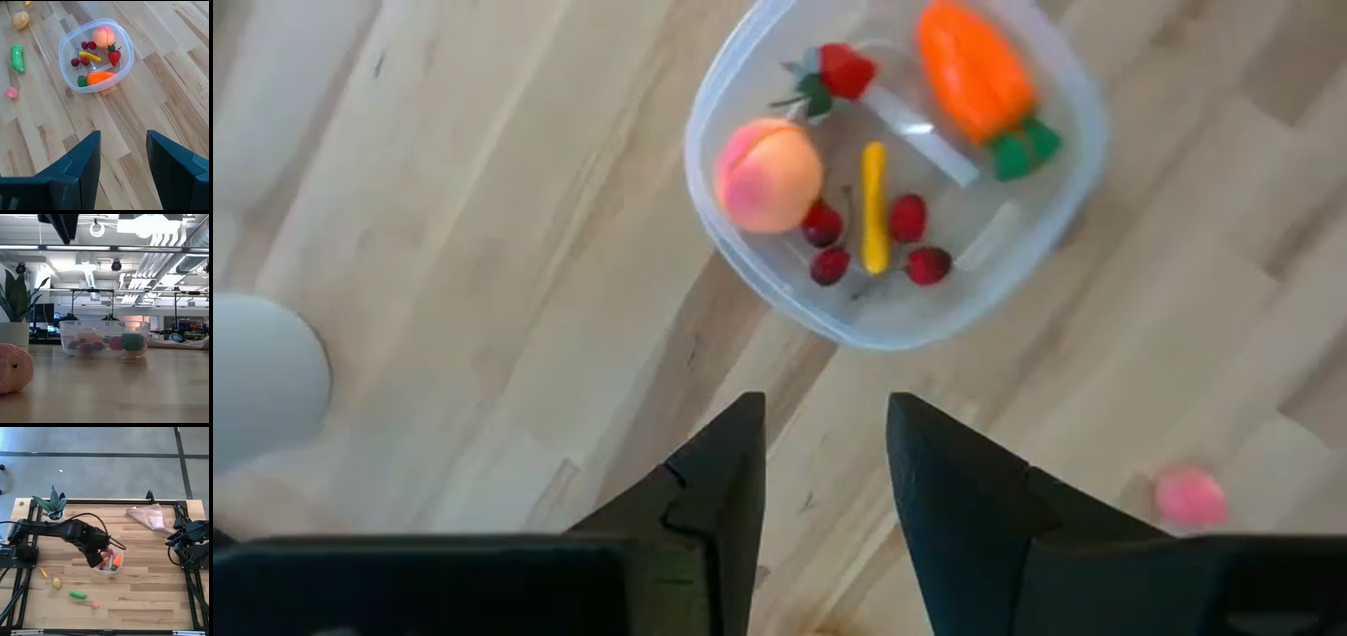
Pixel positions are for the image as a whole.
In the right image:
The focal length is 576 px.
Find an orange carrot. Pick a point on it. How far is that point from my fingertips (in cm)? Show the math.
Where the fingertips would meet: pixel (837, 422), depth: about 11.0 cm
Orange carrot: pixel (975, 66), depth: about 25.4 cm
Ahead = object depth - fingertip depth = 25.4 - 11.0 = 14.4 cm
Right of the fingertips: about 7.5 cm
Down from the fingertips: about -13.4 cm
Distance = sqrt(ahead^2 + right^2 + down^2) = sqrt(14.4^2 + 7.5^2 + (-13.4)^2) = 21.1 cm
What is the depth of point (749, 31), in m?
0.298
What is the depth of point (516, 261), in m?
0.336
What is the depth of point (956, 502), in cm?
7.6
